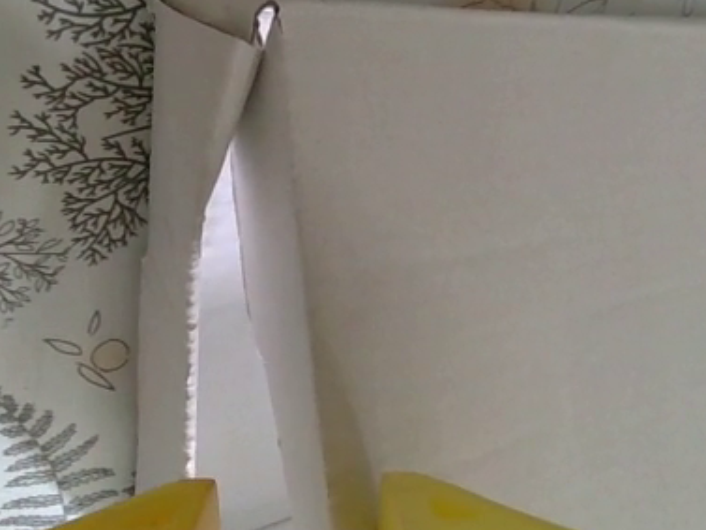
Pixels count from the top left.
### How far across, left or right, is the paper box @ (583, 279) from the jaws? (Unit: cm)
right 4.6 cm

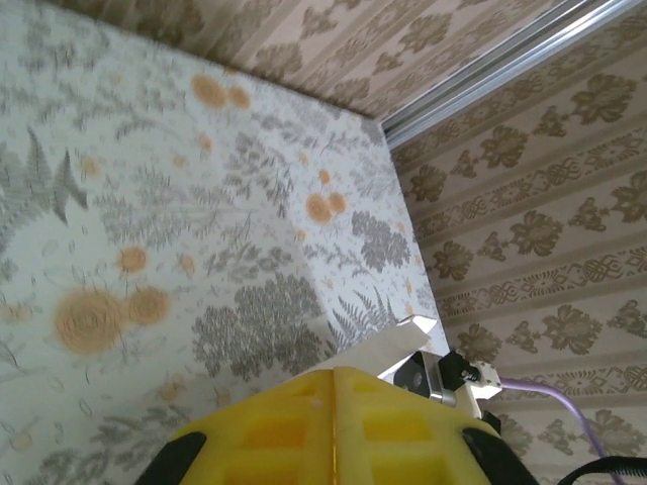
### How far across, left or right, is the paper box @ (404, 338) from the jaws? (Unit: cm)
right 6.0 cm

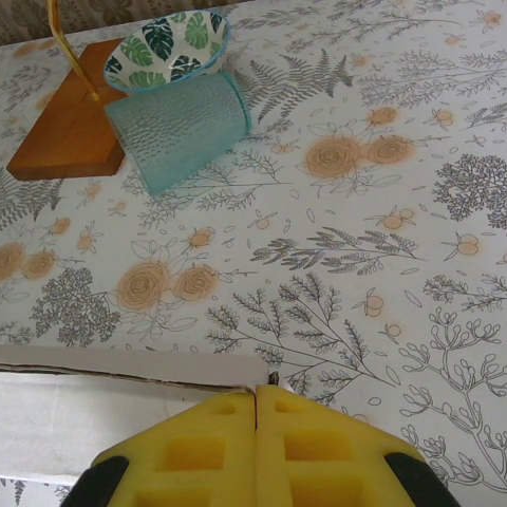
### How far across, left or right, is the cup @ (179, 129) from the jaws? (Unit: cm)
left 5.1 cm

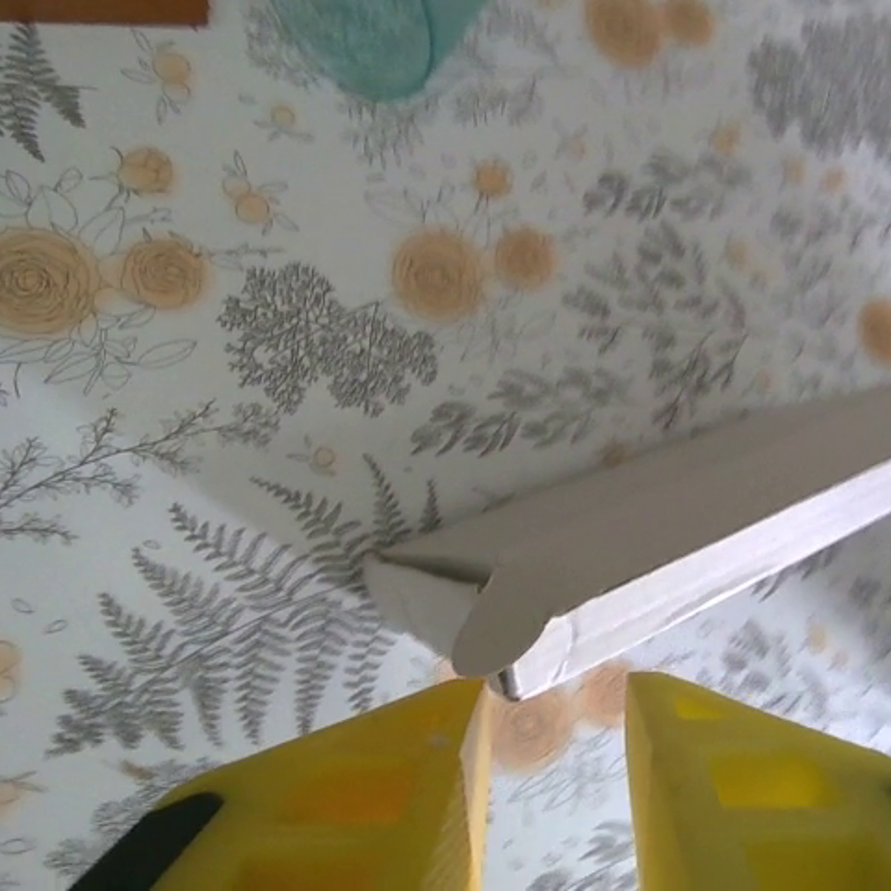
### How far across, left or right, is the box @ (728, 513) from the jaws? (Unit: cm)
right 4.5 cm

